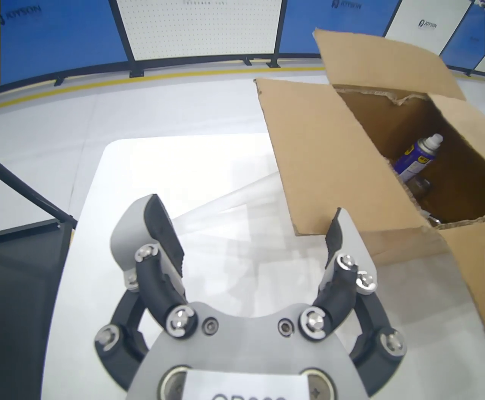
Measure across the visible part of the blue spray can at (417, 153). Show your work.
Physical size: about 4.3 cm
Endpoints: (411, 147), (428, 164)
Apparent size = sqrt((428 - 411)^2 + (164 - 147)^2) = 24 px
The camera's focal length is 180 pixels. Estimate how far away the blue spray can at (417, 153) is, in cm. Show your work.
Distance = focal length * physical size / apparent size = 180 * 4.3 / 24 = 32.2 cm
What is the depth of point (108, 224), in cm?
29.0
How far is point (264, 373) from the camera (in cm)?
4.8
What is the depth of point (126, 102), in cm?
149.5
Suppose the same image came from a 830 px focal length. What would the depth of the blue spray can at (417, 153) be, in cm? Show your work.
Distance = focal length * physical size / apparent size = 830 * 4.3 / 24 = 148.7 cm
